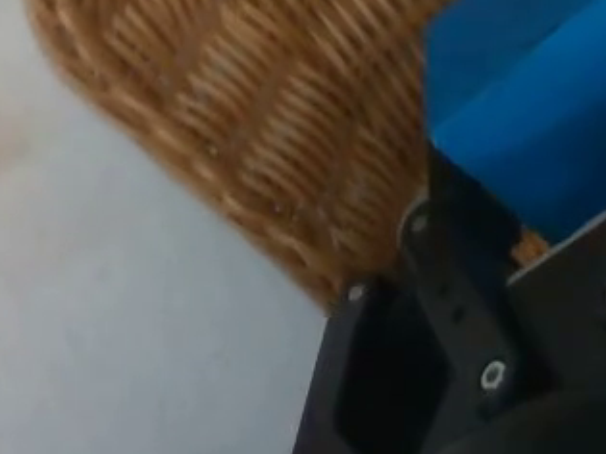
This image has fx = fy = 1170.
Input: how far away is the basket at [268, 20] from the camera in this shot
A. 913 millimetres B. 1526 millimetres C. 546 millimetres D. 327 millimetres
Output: D.
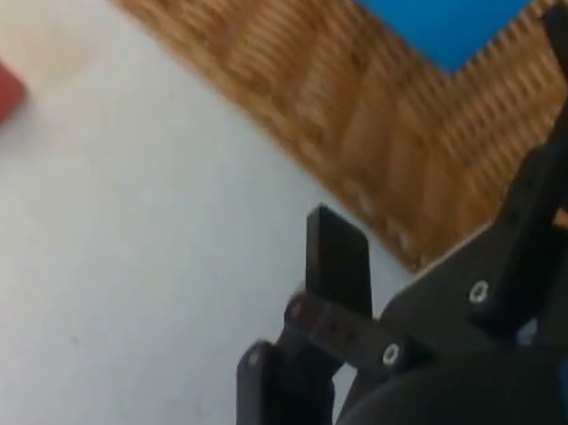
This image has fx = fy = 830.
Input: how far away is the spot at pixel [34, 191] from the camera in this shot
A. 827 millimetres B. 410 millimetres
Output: B.
